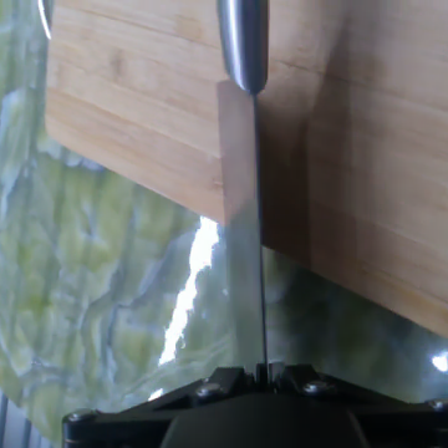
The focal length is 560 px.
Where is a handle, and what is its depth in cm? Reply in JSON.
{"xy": [249, 31], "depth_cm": 20.2}
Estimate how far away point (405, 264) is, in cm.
26.2
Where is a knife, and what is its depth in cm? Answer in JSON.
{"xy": [252, 80], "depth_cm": 21.2}
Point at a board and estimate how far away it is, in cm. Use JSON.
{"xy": [439, 100], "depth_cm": 23.9}
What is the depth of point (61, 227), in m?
0.448
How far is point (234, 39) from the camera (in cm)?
20.4
